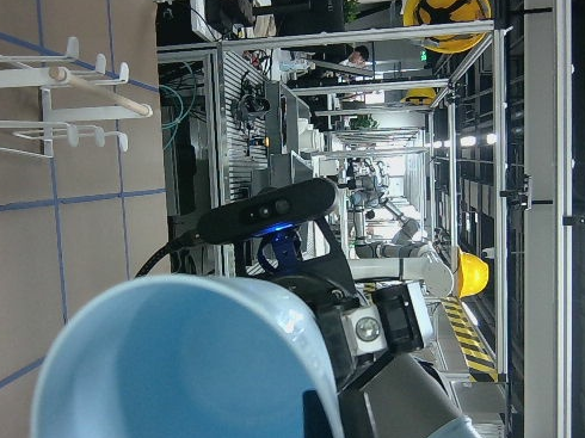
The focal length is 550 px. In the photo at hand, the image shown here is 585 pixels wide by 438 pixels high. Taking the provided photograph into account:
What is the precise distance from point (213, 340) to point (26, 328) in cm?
71.7

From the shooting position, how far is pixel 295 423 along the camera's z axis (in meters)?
0.200

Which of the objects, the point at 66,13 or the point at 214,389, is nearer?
the point at 214,389

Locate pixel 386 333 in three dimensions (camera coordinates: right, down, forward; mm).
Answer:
(36, 44, 213)

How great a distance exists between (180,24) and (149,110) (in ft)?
4.082

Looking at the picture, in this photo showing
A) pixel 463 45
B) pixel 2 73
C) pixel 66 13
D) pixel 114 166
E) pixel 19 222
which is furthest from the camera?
pixel 463 45

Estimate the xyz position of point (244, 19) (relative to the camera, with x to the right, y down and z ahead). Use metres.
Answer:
(-0.186, -0.769, 2.144)

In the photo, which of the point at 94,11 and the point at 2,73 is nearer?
the point at 2,73

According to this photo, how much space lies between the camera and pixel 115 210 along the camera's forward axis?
43.04 inches

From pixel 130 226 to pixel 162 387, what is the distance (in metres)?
1.014

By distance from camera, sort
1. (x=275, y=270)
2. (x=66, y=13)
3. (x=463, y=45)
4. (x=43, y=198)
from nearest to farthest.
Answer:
(x=275, y=270)
(x=43, y=198)
(x=66, y=13)
(x=463, y=45)

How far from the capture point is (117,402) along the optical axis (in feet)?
0.565

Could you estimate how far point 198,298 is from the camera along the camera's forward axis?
185 millimetres

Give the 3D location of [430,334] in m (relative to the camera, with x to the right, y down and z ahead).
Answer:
(0.058, 0.049, 0.232)

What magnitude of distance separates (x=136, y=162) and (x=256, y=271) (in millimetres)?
902

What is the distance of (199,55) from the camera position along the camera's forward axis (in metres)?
1.977

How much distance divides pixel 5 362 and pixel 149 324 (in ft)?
2.301

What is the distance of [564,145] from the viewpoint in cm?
121.3

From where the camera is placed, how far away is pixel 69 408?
15.4 cm

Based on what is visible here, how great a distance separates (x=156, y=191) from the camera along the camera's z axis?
130.1 centimetres

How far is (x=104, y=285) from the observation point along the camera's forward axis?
1.039 meters

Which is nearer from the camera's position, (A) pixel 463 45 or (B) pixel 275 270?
(B) pixel 275 270

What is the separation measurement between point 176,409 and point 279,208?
16.1cm
